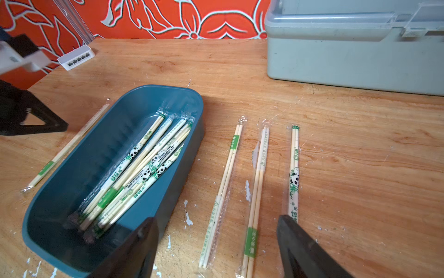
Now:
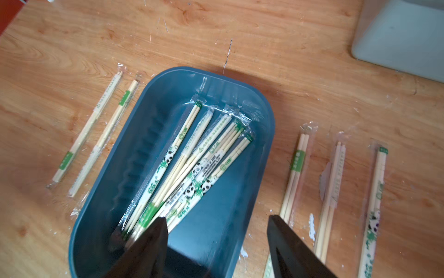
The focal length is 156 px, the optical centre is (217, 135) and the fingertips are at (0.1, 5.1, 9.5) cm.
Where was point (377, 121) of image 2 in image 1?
[291, 111]
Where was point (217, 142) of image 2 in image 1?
[173, 137]
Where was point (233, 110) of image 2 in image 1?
[187, 115]
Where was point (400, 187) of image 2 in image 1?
[312, 151]
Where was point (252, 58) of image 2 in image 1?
[204, 86]
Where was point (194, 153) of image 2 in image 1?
[154, 147]
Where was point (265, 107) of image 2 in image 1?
[199, 100]
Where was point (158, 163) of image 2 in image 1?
[124, 157]
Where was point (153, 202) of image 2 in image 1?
[114, 186]
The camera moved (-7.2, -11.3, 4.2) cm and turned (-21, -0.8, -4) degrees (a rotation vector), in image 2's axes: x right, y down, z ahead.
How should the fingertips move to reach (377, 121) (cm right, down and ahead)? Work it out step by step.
In image 1: (291, 111)
Lens distortion: small
Corrected for the turn = (291, 111) rotated by (21, 0.8, 4) degrees = (308, 52)
Parallax in x = 308 - 377 = -69 px
Pixels from centre = 308 - 217 = 91 px
Depth = (focal length · move right - pixels from centre · move ahead) / parallax = (156 · (-7.2) - 91 · 4.2) / (-69) = (-1123.2 - 382.2) / (-69) = -1505.4 / (-69) = 21.8 cm
Right of the camera ≈ 22.5 cm
Down from the camera ≈ -1.9 cm
Offset = (right, down, depth) - fingertips = (22.5, -1.9, 21.8) - (0.1, 5.1, 9.5) = (22.4, -7.0, 12.3) cm
If I closed now, would that point be between the fingertips? no
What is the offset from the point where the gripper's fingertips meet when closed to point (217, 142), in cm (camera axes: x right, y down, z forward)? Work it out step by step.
In image 1: (173, 137)
Lens distortion: small
Corrected for the turn = (173, 137) rotated by (21, 0.8, 4) degrees = (174, 74)
Parallax in y = 74 - 142 = -68 px
Pixels from centre = 74 - 135 = -61 px
Depth = (focal length · move down - pixels from centre · move ahead) / parallax = (156 · (-11.3) - (-61) · 4.2) / (-68) = (-1762.8 - (-256.2)) / (-68) = -1506.6 / (-68) = 22.2 cm
Right of the camera = (x - centre x) · depth / focal length = (217 - 217) · 22.2 / 156 = 0.0 cm
Down from the camera = (y - centre y) · depth / focal length = (142 - 135) · 22.2 / 156 = 1.0 cm
Offset = (right, down, depth) - fingertips = (0.0, 1.0, 22.2) - (0.1, 5.1, 9.5) = (-0.1, -4.1, 12.7) cm
If I closed now, would that point be between the fingertips? no
